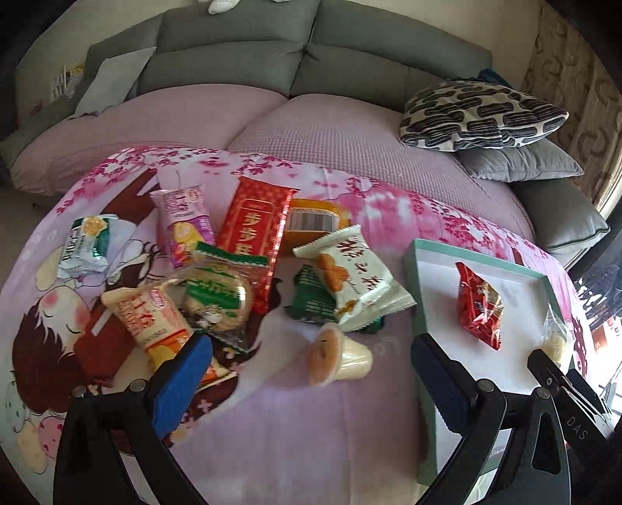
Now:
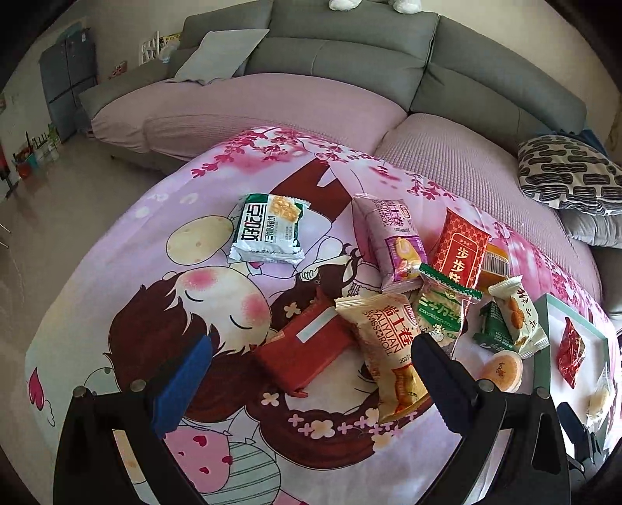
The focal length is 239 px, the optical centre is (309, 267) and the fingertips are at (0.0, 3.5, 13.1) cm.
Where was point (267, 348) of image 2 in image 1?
[76, 345]
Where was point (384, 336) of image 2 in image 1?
[127, 321]
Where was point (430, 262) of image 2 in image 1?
[217, 238]
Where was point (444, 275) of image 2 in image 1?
[226, 248]
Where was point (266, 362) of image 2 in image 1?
[78, 357]
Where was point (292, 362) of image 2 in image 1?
[86, 354]
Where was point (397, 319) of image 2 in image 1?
[138, 303]
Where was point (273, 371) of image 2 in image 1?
[81, 364]
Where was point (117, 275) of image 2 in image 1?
[13, 308]
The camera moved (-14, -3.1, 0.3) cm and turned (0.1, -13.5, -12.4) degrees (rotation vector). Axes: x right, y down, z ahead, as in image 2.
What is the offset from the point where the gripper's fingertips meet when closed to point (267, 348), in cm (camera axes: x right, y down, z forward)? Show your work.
Same point in image 1: (76, 345)
Lens distortion: too large to triangulate
Depth by eye ~ 15.5 cm
Right of the camera ~ -2.9 cm
Down from the camera ~ 5.5 cm
Offset = (right, down, depth) - fingertips = (-2.9, 5.5, 15.5) - (0.0, 3.5, 13.1) = (-2.9, 2.0, 2.4) cm
Between the fingers? no
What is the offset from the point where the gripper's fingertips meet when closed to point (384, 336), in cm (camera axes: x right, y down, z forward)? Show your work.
Same point in image 1: (127, 321)
Lens distortion: too large to triangulate
Depth by eye ~ 14.2 cm
Right of the camera ~ 4.7 cm
Down from the camera ~ 4.4 cm
Offset = (right, down, depth) - fingertips = (4.7, 4.4, 14.2) - (0.0, 3.5, 13.1) = (4.7, 0.9, 1.1) cm
Between the fingers? maybe
